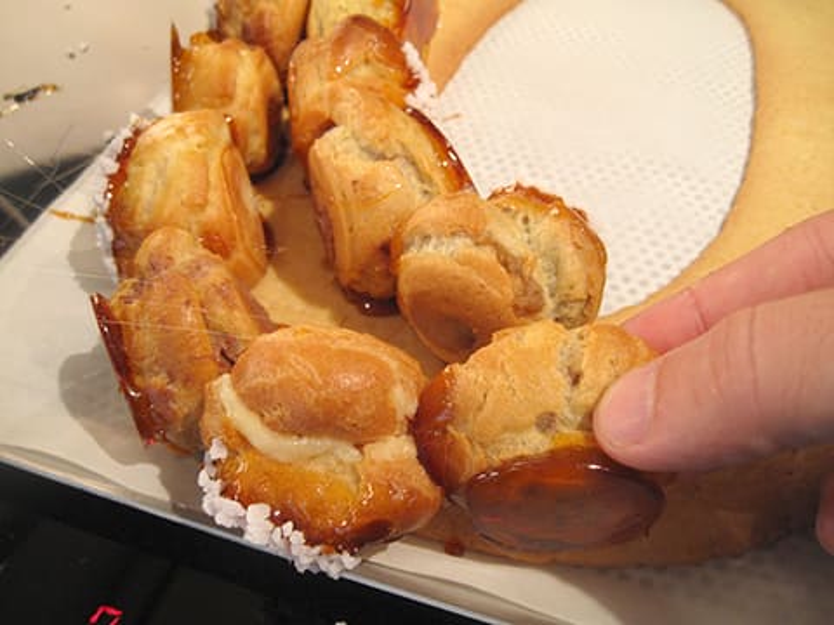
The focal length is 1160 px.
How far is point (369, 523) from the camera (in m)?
0.20
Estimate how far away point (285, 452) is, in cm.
20.2
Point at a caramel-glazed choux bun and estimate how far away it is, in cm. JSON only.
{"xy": [536, 440], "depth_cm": 19.5}
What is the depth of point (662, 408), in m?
0.18
